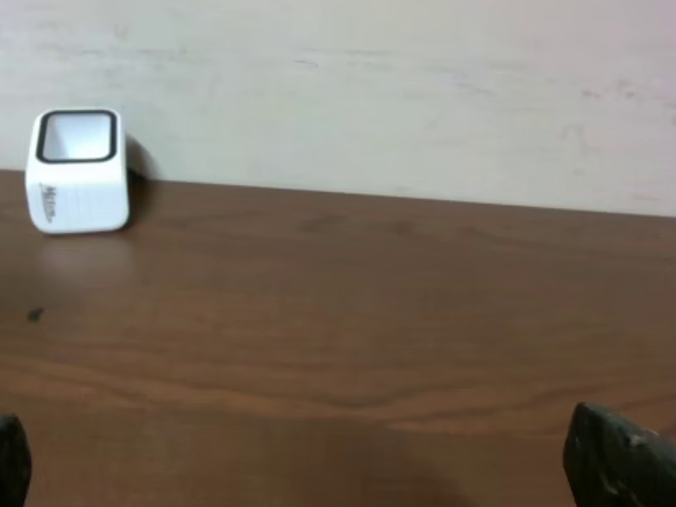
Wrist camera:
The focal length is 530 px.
Could you estimate how far the point at column 202, row 76 is from the camera? (in cm)
It's roughly 55 cm from the lens.
What depth does the camera see the point at column 655, row 74 at? (in cm)
Its depth is about 56 cm.
What's the camera depth reading for the point at column 662, row 61? (in cm)
The point at column 662, row 61 sits about 55 cm away.
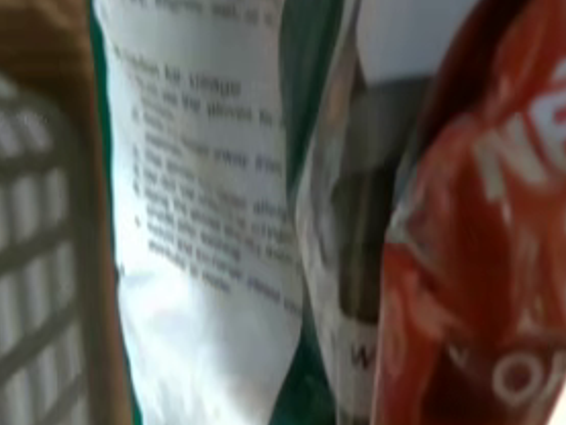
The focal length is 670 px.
Could you estimate how far the point at column 25, row 37 is from the camera? (in cm)
It's roughly 33 cm from the lens.
What depth does the camera see the point at column 74, row 62 at? (in cm)
Its depth is about 33 cm.
What's the camera depth reading for the point at column 19, row 211? (in cm)
The point at column 19, row 211 sits about 29 cm away.
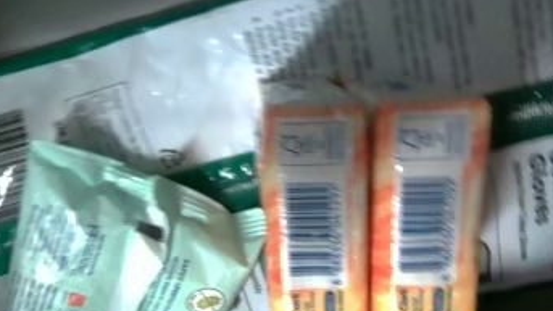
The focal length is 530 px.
Could you estimate how far the point at column 47, row 15 is from the camera? (in cm)
It's roughly 17 cm from the lens.
What depth does the camera see the point at column 15, row 103 at? (in cm)
Its depth is about 17 cm.
What's the camera depth reading for the point at column 452, row 260? (in cm)
The point at column 452, row 260 sits about 13 cm away.
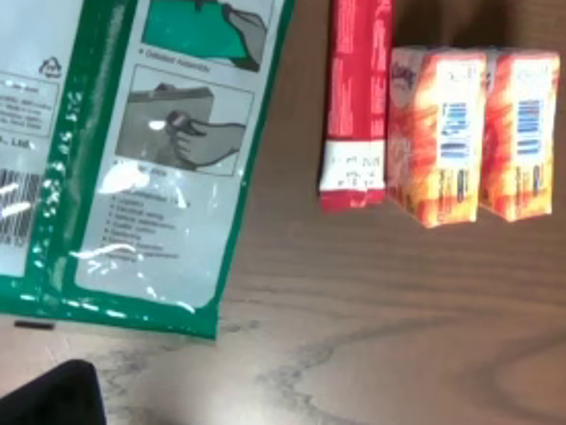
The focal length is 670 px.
Could you estimate how far the point at column 493, row 405 is from the camera? (in cm)
It's roughly 38 cm from the lens.
What depth does the camera see the point at column 39, row 72 at? (in cm)
Its depth is about 27 cm.
What's the camera depth reading for the point at column 195, row 411? (in cm)
The point at column 195, row 411 sits about 34 cm away.
